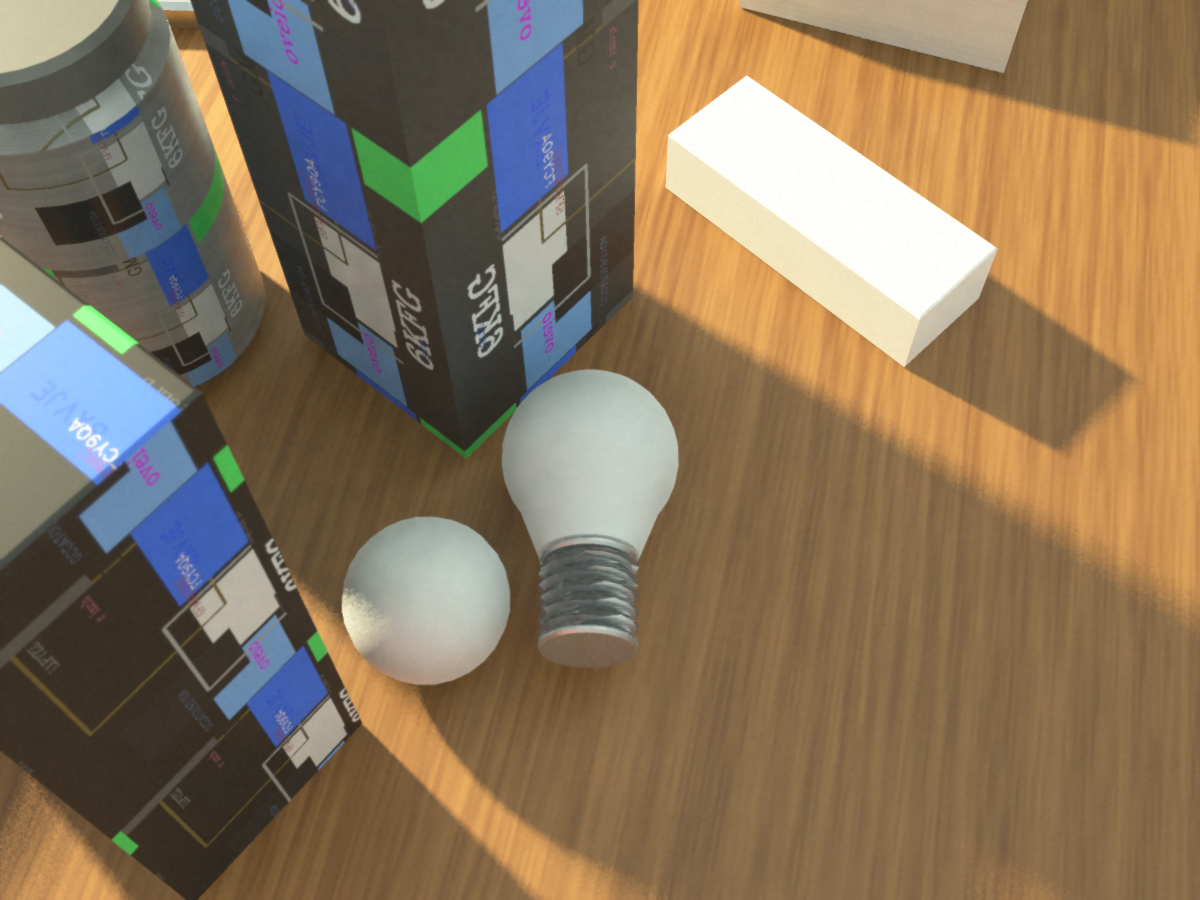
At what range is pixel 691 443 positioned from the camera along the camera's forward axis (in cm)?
39.5

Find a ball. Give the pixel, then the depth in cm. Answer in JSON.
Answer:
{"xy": [426, 600], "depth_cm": 32.6}

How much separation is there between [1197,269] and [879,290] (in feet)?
0.369

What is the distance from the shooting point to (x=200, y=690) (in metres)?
0.271

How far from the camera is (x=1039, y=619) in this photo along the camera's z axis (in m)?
0.366

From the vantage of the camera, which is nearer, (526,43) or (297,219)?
(526,43)

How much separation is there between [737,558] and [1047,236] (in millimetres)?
155

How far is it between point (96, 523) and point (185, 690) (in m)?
0.064

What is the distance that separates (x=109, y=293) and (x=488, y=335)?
0.100 metres

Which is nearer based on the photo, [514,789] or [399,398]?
[514,789]

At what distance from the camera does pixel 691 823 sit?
33.9cm

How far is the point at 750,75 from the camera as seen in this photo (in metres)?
0.470

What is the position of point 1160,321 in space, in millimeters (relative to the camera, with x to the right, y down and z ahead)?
(172, -39, 416)

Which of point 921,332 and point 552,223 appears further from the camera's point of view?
point 921,332

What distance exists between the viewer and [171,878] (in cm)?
31.1

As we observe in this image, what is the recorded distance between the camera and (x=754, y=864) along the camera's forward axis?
13.15 inches

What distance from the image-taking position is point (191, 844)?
30.9 cm

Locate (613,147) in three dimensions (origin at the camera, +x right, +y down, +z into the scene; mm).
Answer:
(4, -79, 354)

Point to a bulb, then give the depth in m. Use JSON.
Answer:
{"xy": [589, 506], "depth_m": 0.341}
